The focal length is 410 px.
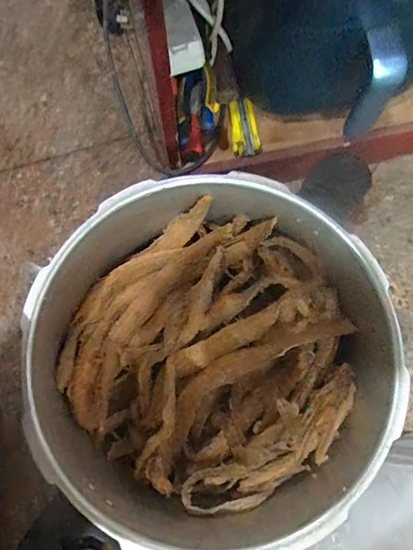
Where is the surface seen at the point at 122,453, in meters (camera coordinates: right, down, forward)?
(-0.099, 0.209, 0.478)

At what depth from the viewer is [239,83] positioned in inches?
21.46

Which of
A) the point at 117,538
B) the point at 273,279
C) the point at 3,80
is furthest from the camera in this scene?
the point at 3,80

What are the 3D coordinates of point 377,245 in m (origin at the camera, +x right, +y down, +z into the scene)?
(0.260, -0.045, 0.619)

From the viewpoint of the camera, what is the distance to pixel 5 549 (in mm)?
513

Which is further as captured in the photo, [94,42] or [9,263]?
[94,42]

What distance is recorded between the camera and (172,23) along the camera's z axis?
0.498m

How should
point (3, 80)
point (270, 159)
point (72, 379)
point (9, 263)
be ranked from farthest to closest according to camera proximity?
point (3, 80)
point (9, 263)
point (270, 159)
point (72, 379)

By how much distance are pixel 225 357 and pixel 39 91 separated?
1.820ft

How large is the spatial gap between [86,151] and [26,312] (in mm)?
384

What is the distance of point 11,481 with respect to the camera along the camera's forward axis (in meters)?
0.525

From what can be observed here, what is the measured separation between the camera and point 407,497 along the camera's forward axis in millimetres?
412

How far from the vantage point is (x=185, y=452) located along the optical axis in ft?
1.551

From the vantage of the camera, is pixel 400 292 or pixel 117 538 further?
pixel 400 292

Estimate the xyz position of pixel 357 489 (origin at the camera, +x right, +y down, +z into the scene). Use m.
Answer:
(0.124, 0.177, 0.336)

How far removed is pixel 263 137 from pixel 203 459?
415mm

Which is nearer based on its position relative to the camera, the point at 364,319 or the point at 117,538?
the point at 117,538

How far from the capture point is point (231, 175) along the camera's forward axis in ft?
1.314

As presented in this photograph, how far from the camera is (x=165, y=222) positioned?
19.01 inches

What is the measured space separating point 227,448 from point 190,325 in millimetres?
145

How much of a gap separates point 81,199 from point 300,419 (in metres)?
0.451

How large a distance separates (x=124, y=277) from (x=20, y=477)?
11.60 inches

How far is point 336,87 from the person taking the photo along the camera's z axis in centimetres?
52.7
